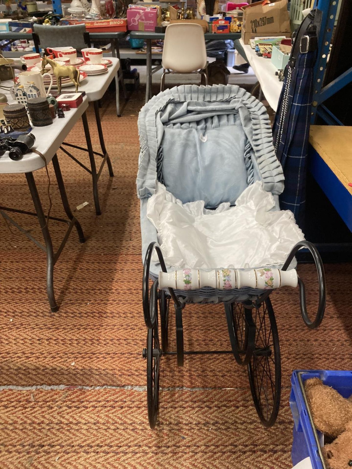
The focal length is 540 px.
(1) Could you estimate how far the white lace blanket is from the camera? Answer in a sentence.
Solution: I'd say 4.0 feet.
